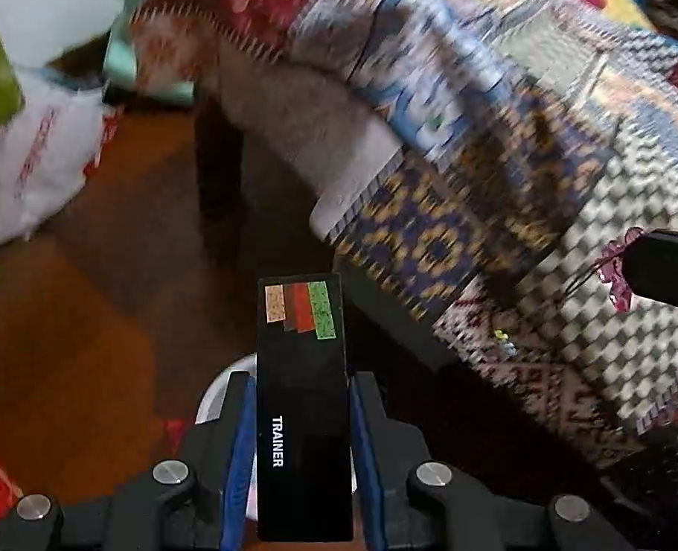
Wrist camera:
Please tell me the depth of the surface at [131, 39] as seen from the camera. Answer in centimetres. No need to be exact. 44 cm, roughly.
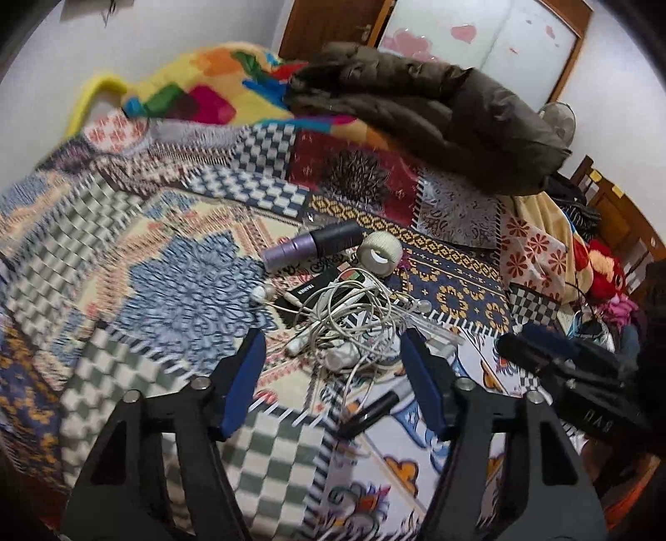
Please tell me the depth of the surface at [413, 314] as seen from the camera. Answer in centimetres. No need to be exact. 22 cm, roughly.
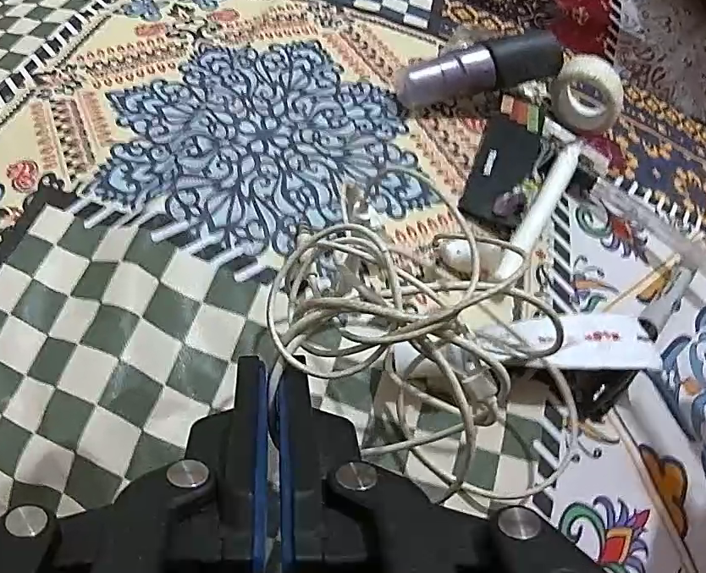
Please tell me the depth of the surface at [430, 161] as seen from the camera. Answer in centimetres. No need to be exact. 21 cm, roughly.
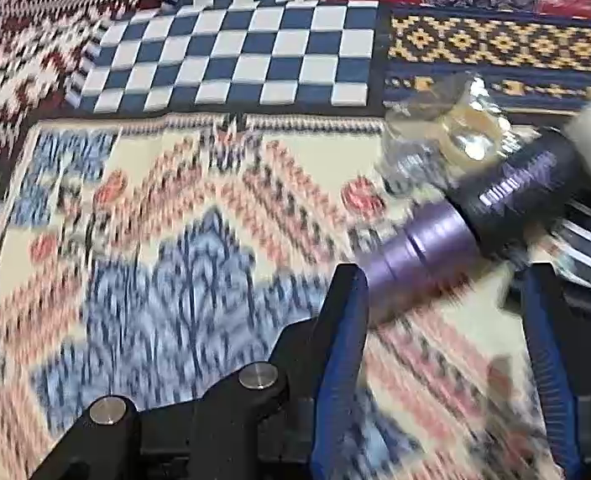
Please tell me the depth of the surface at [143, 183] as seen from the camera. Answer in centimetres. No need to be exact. 20 cm, roughly.
